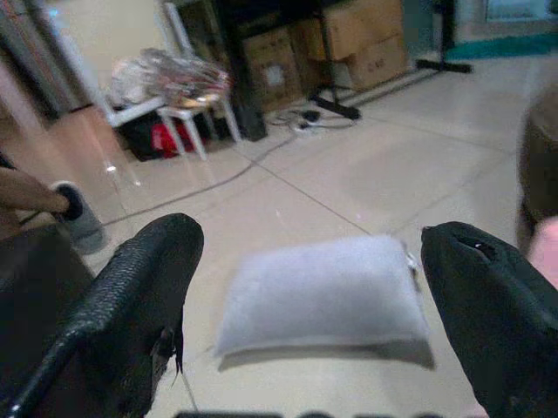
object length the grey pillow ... 0.380 m
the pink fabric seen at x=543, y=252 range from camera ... 0.428 m
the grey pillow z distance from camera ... 0.664 m
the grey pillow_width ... 0.207 m
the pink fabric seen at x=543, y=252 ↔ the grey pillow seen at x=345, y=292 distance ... 0.325 m
